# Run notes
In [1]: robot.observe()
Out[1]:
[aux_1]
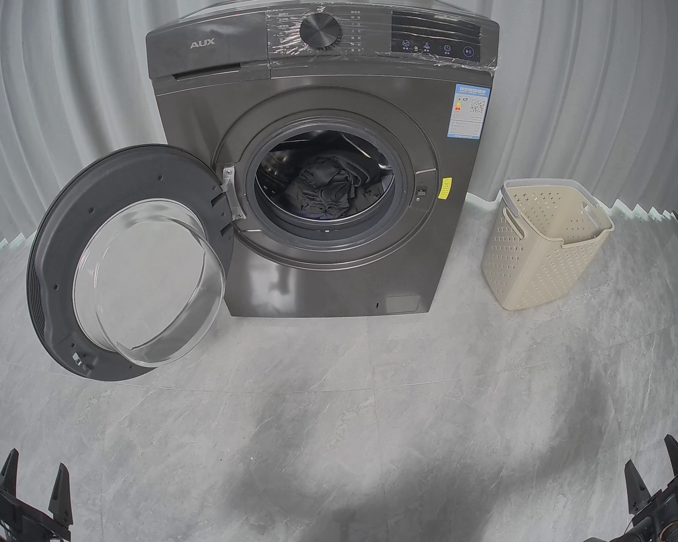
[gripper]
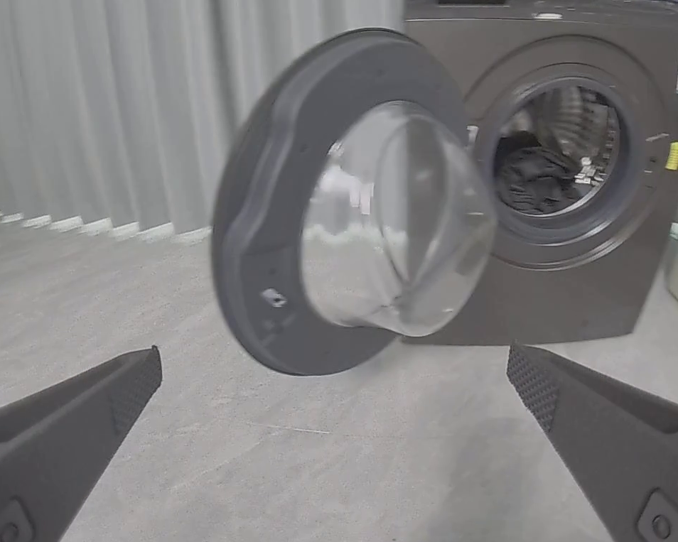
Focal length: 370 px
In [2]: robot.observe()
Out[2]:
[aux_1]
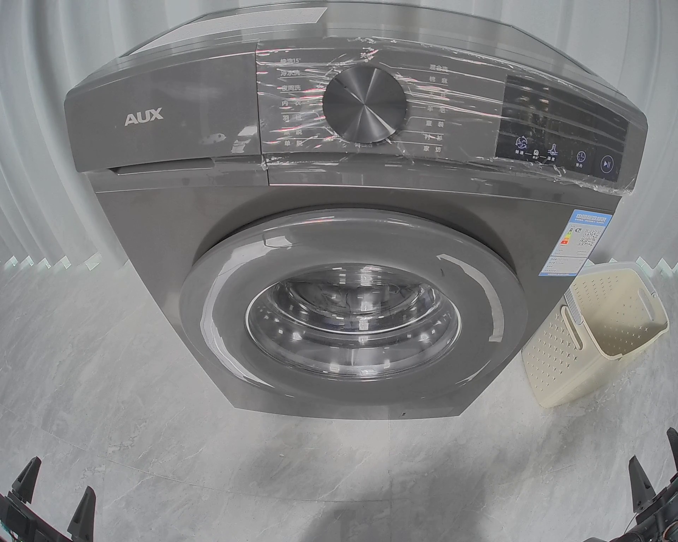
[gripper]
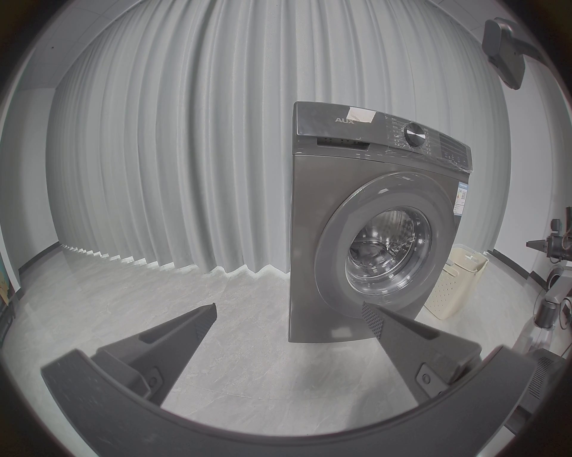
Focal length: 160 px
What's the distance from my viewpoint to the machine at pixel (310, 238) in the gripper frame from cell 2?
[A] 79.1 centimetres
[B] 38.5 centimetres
B

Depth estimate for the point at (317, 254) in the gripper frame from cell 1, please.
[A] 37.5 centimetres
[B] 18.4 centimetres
A

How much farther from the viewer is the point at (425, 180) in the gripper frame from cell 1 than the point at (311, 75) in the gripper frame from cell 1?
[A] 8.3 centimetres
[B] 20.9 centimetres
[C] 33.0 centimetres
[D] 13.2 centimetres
A

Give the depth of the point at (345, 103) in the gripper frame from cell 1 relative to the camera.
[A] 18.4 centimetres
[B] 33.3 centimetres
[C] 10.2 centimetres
B

